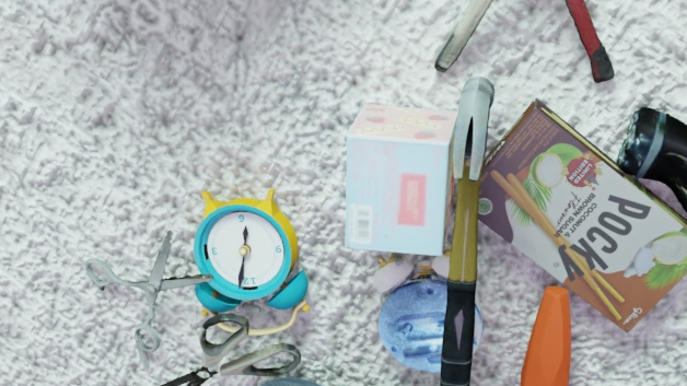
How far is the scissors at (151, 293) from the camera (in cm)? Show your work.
Edge pixels: (88, 261), (149, 356)
True size across the view ≈ 9.9 cm
Size in pixels = √((149 - 88)² + (356 - 261)²) = 113 px
Focal length ≈ 1000 px
Distance from the camera = focal length · true size / size in pixels = 1000 · 9.9 / 113 = 87.6 cm
